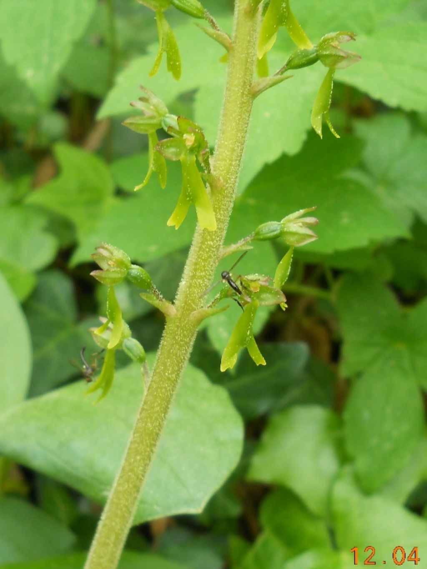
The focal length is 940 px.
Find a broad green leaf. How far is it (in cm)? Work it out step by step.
Location: (322, 191)
Edge pixels: (250, 185), (405, 229)
Size in the image = sqrt((405 - 250)^2 + (229 - 185)^2) = 161 px
Real size: about 2.9 cm
Depth = focal length * real size / size in the image = 940 * 2.9 / 161 = 16.9 cm
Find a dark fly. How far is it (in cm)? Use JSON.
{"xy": [86, 366], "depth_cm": 14.1}
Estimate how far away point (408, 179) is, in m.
0.191
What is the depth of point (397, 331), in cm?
17.9
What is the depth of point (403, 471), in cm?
17.2
